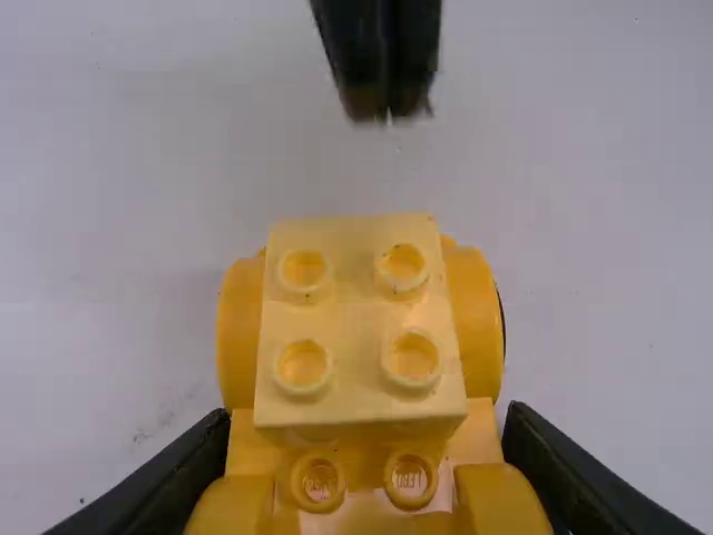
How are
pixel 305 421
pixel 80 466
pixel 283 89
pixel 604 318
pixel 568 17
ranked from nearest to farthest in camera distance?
pixel 305 421 < pixel 80 466 < pixel 604 318 < pixel 283 89 < pixel 568 17

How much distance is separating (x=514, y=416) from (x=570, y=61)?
16.5cm

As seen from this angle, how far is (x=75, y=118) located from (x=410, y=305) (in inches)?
6.38

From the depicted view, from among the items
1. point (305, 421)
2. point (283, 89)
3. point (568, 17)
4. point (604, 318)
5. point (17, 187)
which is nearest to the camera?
point (305, 421)

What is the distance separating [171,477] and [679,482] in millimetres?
107

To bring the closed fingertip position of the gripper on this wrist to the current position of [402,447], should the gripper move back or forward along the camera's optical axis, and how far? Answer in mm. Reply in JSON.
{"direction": "back", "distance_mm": 18}

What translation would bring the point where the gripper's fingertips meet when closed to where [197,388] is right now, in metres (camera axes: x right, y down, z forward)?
(-0.043, -0.005, 0.014)

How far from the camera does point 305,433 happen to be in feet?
0.23

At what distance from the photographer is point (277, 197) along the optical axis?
0.469 ft

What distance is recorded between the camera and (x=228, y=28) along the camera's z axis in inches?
7.84

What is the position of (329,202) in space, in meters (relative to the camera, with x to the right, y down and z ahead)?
(-0.012, -0.023, 0.142)

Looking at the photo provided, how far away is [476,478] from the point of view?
71 mm

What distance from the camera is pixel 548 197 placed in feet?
0.47

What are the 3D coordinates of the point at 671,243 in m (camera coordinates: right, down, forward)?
(0.094, -0.009, 0.133)

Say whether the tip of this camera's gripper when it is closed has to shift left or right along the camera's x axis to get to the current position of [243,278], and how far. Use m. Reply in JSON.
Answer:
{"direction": "left", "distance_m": 0.026}

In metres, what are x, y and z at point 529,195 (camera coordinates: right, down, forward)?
(0.054, -0.025, 0.144)

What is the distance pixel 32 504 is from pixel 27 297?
0.187 ft

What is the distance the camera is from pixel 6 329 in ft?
0.39

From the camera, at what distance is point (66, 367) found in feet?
0.37

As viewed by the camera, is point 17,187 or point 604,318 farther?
point 17,187

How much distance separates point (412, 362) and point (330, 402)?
15mm

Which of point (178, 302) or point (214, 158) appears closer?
point (178, 302)

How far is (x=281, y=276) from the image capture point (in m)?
0.08

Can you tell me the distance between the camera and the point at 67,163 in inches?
5.98

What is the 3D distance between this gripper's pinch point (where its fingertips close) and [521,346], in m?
0.05

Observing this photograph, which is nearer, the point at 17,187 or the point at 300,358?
the point at 300,358
